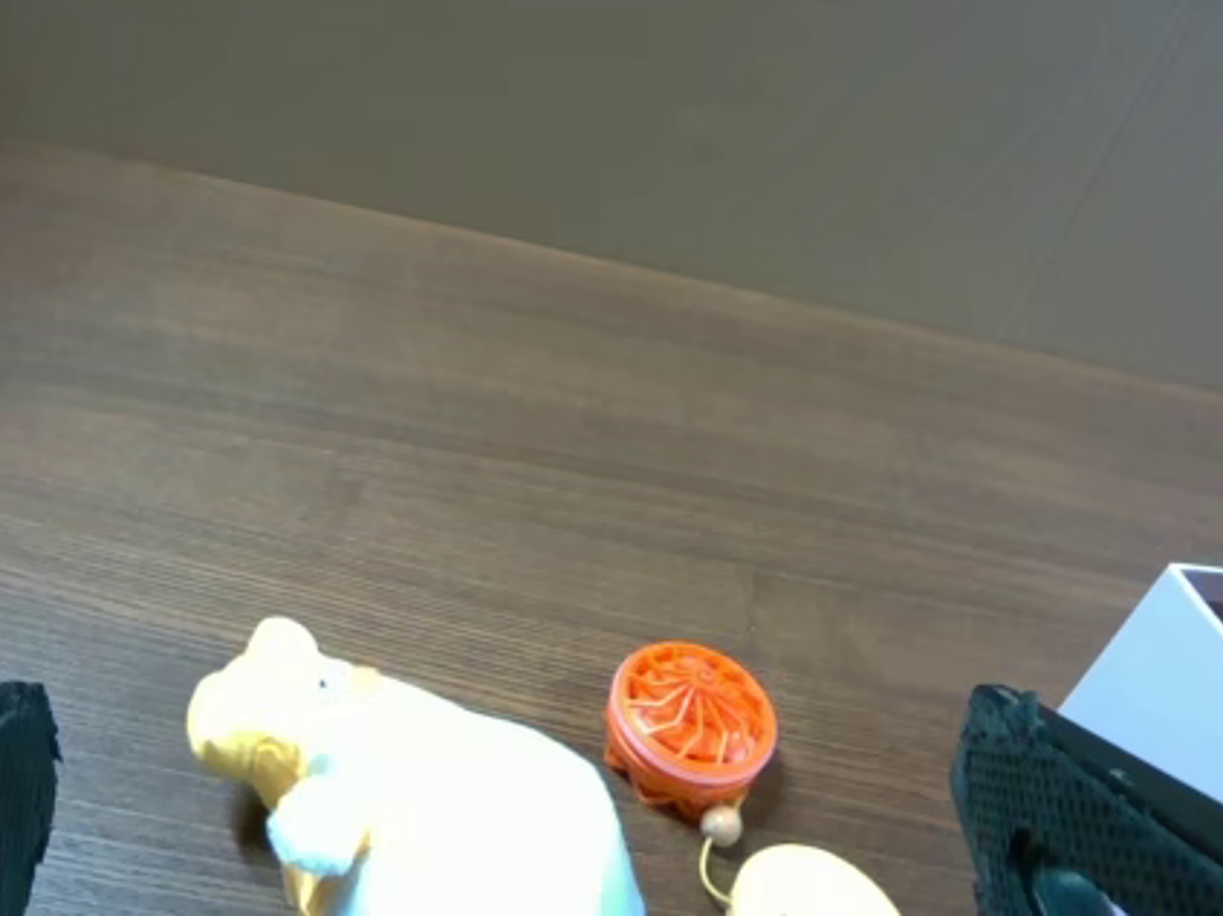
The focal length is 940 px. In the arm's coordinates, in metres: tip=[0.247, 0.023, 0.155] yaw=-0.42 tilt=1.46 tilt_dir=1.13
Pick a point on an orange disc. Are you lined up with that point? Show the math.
Orange disc: pixel (692, 723)
Where the gripper would land if lowered vertically: below the picture
Gap right in the picture ≈ 0.082 m
Gap up in the picture ≈ 0.124 m
Picture right, in the arm's axes = (cos(yaw), sin(yaw)) = (cos(-0.42), sin(-0.42)) = (0.913, -0.408)
Picture up, in the arm's axes = (-sin(yaw), cos(yaw)) = (0.408, 0.913)
Move = gap right × picture right + gap up × picture up = 0.082 × (0.913, -0.408) + 0.124 × (0.408, 0.913) = (0.125, 0.080) m
New position = tip + move = (0.247, 0.023) + (0.125, 0.080) = (0.372, 0.103) m
Length of the move = √(0.125² + 0.080²) = 0.148 m
Lined up (within 0.02 m)? 0.148 ≥ 0.02, so no
